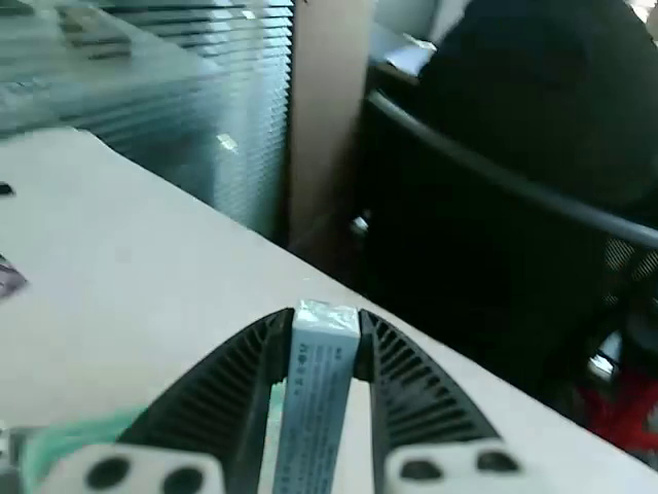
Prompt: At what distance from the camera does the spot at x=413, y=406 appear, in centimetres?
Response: Close to 9.3 cm.

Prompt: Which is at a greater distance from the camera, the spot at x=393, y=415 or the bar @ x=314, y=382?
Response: I think the bar @ x=314, y=382.

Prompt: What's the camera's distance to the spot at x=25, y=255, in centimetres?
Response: Around 49.7 cm.

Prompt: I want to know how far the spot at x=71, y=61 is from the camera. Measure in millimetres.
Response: Close to 754 mm.

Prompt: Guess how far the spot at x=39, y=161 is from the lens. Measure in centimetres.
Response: That's 62.1 cm.

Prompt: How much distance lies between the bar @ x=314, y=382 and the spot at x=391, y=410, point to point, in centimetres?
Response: Around 3.9 cm.

